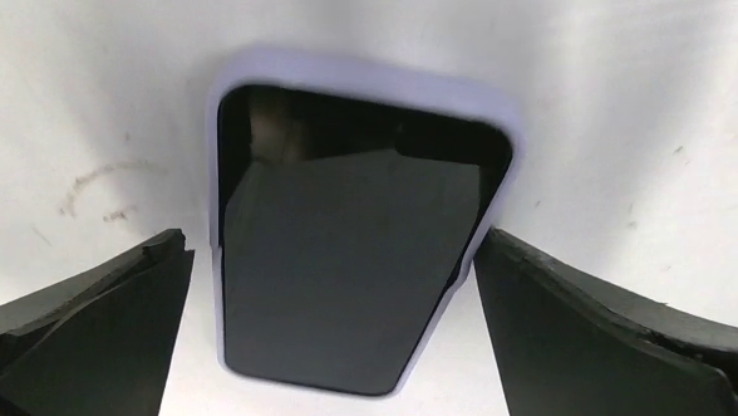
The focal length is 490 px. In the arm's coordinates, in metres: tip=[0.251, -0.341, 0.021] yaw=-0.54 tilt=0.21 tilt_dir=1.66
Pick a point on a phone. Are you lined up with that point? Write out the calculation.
Phone: at (363, 172)
Where the gripper would land: (337, 240)
Error right in the picture ≈ 0.008 m
Error up in the picture ≈ 0.032 m
Picture right, in the arm's axes = (cos(yaw), sin(yaw)) = (cos(-0.54), sin(-0.54)) = (0.858, -0.514)
Picture up, in the arm's axes = (-sin(yaw), cos(yaw)) = (0.514, 0.858)
Move = error right × picture right + error up × picture up = 0.008 × (0.858, -0.514) + 0.032 × (0.514, 0.858) = (0.023, 0.023) m
New position = tip + move = (0.251, -0.341) + (0.023, 0.023) = (0.274, -0.318) m
Length of the move = √(0.023² + 0.023²) = 0.033 m
Lined up (within 0.02 m)? 0.033 ≥ 0.02, so no
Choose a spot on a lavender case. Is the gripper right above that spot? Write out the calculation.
Lavender case: at (290, 69)
Where the gripper would land: (337, 240)
Error right in the picture ≈ -0.010 m
Error up in the picture ≈ 0.057 m
Picture right, in the arm's axes = (cos(yaw), sin(yaw)) = (cos(-0.54), sin(-0.54)) = (0.858, -0.514)
Picture up, in the arm's axes = (-sin(yaw), cos(yaw)) = (0.514, 0.858)
Move = error right × picture right + error up × picture up = -0.010 × (0.858, -0.514) + 0.057 × (0.514, 0.858) = (0.021, 0.054) m
New position = tip + move = (0.251, -0.341) + (0.021, 0.054) = (0.272, -0.287) m
Length of the move = √(0.021² + 0.054²) = 0.058 m
Lined up (within 0.02 m)? 0.058 ≥ 0.02, so no
